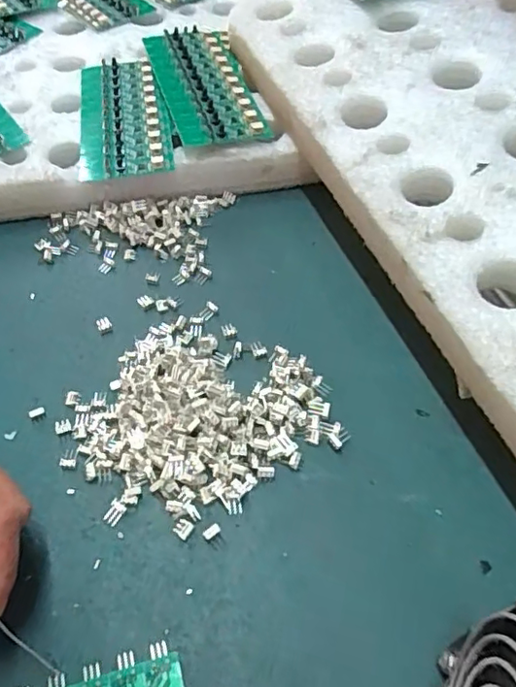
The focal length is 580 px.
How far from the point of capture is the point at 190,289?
13.97 inches

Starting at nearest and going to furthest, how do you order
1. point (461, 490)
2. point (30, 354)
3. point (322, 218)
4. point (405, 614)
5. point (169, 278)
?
point (405, 614), point (461, 490), point (30, 354), point (169, 278), point (322, 218)

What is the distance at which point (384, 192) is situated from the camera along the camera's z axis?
1.033 ft

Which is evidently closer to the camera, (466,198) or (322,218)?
(466,198)

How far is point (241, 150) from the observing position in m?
0.381

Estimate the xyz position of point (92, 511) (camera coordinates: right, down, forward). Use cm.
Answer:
(-8.0, 7.9, 27.4)

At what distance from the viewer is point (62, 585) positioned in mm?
256

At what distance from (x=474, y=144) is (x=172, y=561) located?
264mm

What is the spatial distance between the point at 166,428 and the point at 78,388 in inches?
2.35

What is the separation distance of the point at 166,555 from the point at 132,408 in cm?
7.3

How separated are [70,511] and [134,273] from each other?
15.3 centimetres

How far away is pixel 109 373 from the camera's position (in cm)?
31.5

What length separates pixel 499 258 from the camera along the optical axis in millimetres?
284

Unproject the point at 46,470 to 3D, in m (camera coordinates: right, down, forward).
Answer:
(-0.107, 0.062, 0.284)

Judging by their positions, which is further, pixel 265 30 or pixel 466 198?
pixel 265 30

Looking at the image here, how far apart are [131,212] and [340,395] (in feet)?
0.609

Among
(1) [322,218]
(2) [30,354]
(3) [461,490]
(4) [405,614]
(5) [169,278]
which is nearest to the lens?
(4) [405,614]

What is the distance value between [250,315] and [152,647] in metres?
0.180

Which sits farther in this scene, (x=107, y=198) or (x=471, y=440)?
(x=107, y=198)

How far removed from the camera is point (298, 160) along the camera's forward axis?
0.391m

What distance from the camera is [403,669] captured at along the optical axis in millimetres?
245

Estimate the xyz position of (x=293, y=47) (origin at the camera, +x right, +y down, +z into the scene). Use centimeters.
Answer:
(2.4, -20.8, 39.2)

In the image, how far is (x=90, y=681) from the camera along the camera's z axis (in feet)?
0.762
